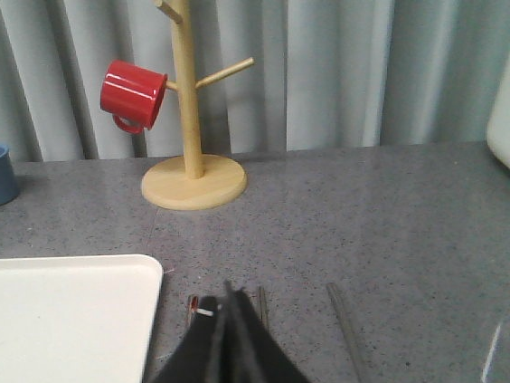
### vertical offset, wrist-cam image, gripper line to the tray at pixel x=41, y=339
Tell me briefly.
7.0 inches down in the tool frame.

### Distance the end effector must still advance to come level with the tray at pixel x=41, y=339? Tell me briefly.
Around 9.0 inches to go.

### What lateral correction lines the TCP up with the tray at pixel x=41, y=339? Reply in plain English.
6.3 inches to the left to line up with the tray at pixel x=41, y=339.

